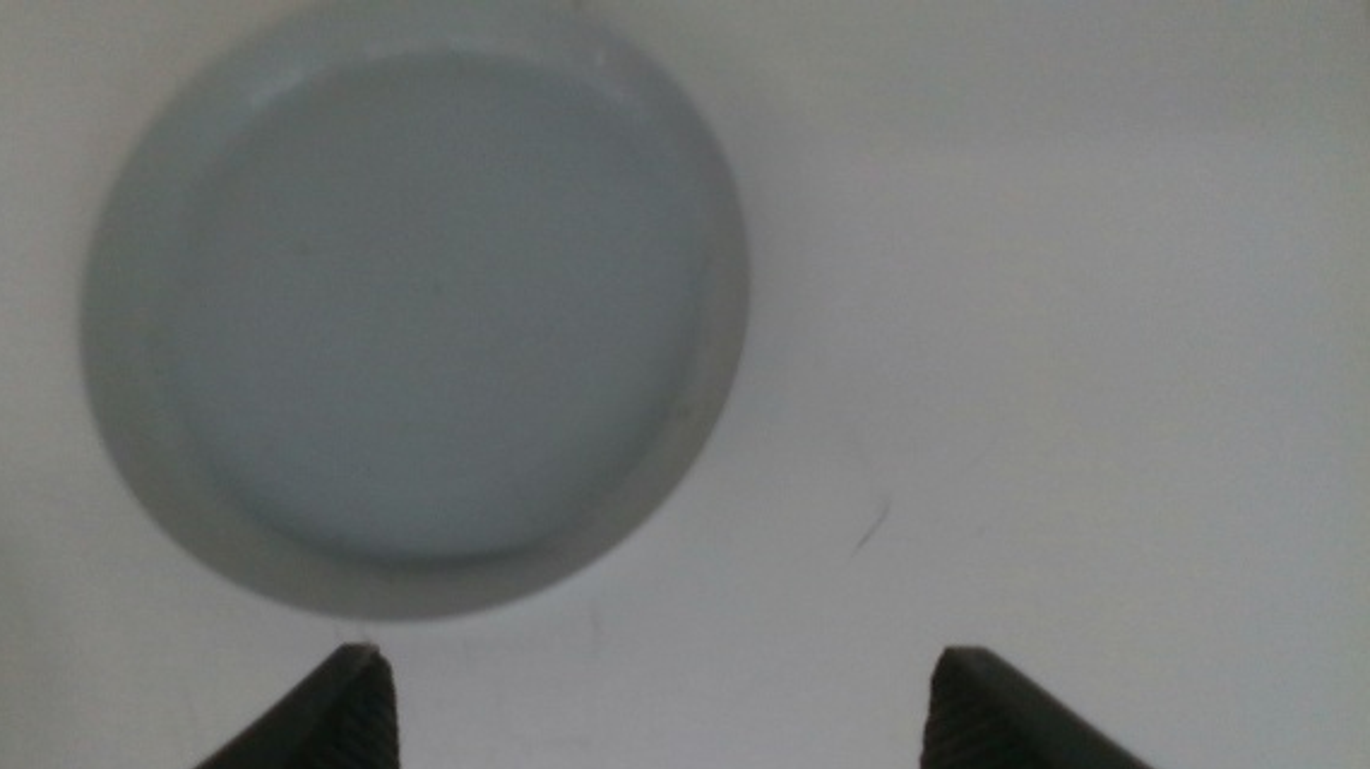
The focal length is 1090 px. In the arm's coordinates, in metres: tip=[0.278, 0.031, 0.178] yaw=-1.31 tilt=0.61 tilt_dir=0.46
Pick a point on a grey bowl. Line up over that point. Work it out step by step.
Grey bowl: pixel (417, 303)
Spot straight below the gripper: (720, 709)
Error right in the picture: about -0.087 m
Error up in the picture: about 0.116 m
Picture right, in the arm's axes = (cos(yaw), sin(yaw)) = (cos(-1.31), sin(-1.31)) = (0.258, -0.966)
Picture up, in the arm's axes = (-sin(yaw), cos(yaw)) = (0.966, 0.258)
Move = error right * picture right + error up * picture up = -0.087 * (0.258, -0.966) + 0.116 * (0.966, 0.258) = (0.090, 0.114) m
Goal = tip + move = (0.278, 0.031) + (0.090, 0.114) = (0.368, 0.145) m
Length of the move = sqrt(0.090^2 + 0.114^2) = 0.145 m
Lined up to begin with (within 0.02 m)? 0.145 >= 0.02, so no
